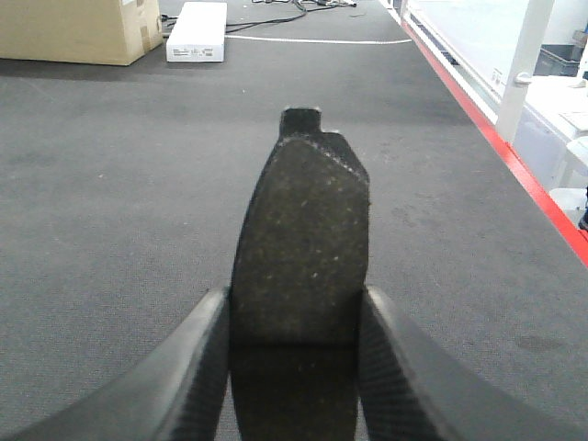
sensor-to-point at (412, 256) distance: 0.505 m
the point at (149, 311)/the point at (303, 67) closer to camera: the point at (149, 311)
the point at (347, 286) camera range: 0.108 m
